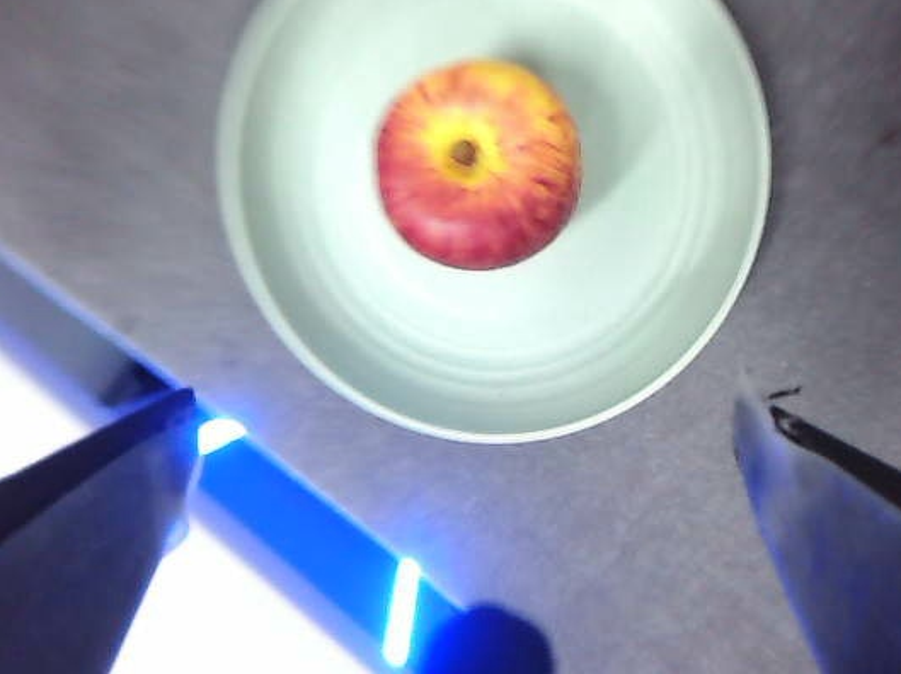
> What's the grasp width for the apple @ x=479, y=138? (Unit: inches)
About 2.5 in.
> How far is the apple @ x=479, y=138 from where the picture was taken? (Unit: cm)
About 23.6 cm.
